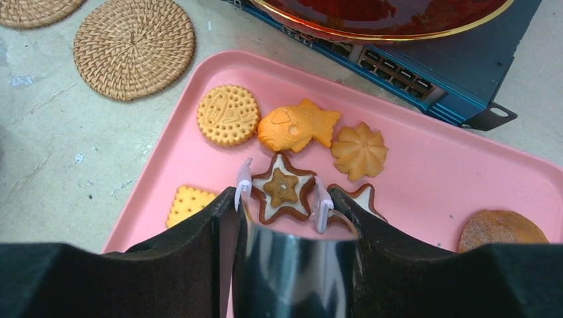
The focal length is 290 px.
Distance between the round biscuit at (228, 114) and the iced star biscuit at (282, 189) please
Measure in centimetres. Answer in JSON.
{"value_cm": 7.1}
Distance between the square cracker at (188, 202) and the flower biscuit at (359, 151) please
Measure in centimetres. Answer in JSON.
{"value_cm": 12.9}
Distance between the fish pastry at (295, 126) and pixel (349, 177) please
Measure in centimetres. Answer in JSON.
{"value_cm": 5.4}
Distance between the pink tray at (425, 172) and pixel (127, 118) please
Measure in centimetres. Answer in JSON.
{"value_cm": 23.6}
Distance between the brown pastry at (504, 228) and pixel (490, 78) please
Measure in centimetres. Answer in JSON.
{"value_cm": 10.1}
